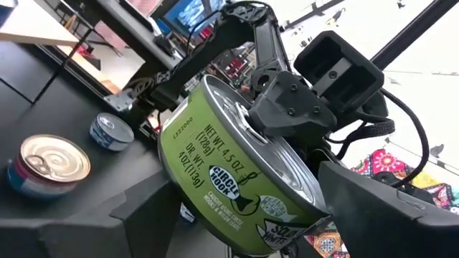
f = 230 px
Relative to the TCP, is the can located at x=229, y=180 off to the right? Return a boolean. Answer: False
